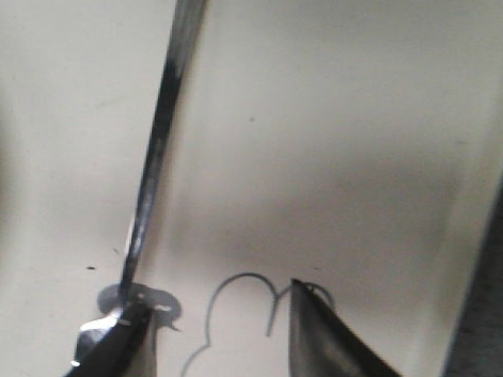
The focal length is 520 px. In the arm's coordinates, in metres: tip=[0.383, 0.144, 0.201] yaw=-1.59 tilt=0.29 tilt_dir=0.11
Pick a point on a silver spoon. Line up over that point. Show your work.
Silver spoon: at (184, 21)
Going straight down, the gripper lands at: (234, 268)
Offset right in the picture ~ -0.015 m
Offset up in the picture ~ 0.087 m
Picture right, in the arm's axes = (cos(yaw), sin(yaw)) = (cos(-1.59), sin(-1.59)) = (-0.019, -1.000)
Picture up, in the arm's axes = (-sin(yaw), cos(yaw)) = (1.000, -0.019)
Move = offset right * picture right + offset up * picture up = -0.015 * (-0.019, -1.000) + 0.087 * (1.000, -0.019) = (0.087, 0.013) m
Goal = tip + move = (0.383, 0.144) + (0.087, 0.013) = (0.470, 0.157) m
Distance to move = sqrt(0.087**2 + 0.013**2) = 0.088 m
Lined up before the move (within 0.02 m)? 0.088 >= 0.02, so no
